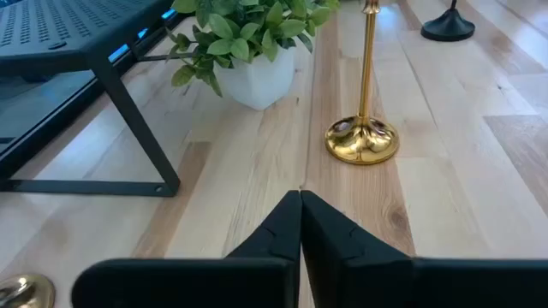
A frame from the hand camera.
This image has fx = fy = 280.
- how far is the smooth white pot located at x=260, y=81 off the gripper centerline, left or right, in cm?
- left: 2.8 centimetres
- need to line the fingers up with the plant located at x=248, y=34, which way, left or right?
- left
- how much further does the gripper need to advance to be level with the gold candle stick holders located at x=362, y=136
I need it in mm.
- 149 millimetres
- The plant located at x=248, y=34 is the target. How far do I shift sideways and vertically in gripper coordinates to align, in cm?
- left: 3.4 centimetres, up: 7.3 centimetres
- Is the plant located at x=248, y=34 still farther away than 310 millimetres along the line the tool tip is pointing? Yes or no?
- no
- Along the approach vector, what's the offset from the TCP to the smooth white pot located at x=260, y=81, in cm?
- 21.6 centimetres
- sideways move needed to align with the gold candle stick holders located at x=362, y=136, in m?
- right: 0.069 metres
